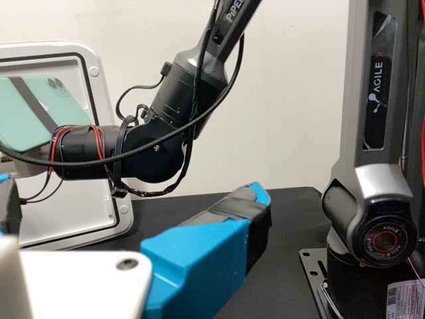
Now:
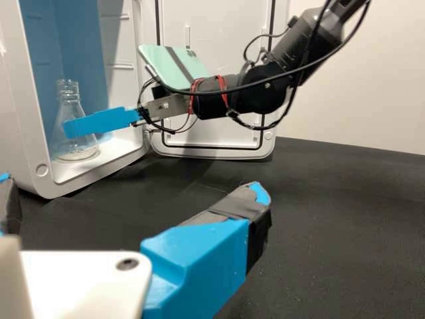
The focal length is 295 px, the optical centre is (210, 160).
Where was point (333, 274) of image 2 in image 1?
out of view
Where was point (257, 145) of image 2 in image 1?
[114, 222]
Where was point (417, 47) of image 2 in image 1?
[245, 98]
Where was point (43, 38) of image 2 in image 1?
out of view
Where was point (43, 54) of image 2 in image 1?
out of view
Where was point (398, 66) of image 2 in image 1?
[235, 115]
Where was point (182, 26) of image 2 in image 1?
out of view
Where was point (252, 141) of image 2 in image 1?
[108, 219]
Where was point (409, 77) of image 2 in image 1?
[246, 124]
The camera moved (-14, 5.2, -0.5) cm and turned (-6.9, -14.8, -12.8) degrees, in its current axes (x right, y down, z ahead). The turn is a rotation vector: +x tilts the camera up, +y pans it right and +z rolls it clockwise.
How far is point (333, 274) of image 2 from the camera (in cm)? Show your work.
Match in image 1: out of view, so can't triangulate
Depth ≈ 30.2 cm
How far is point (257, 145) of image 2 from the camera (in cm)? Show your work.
Match in image 1: (114, 222)
Lens distortion: small
With the camera's turn undone = (114, 222) rotated by (6.9, 14.8, 12.8) degrees = (187, 171)
Shift in x = 187 - 257 = -70 px
Pixels from centre = 187 - 210 = -23 px
Depth = (focal length * move right - pixels from centre * move ahead) / shift = (295 * (-14) - (-23) * (-0.5)) / (-70) = (-4130 - 11.5) / (-70) = -4141.5 / (-70) = 59.2 cm
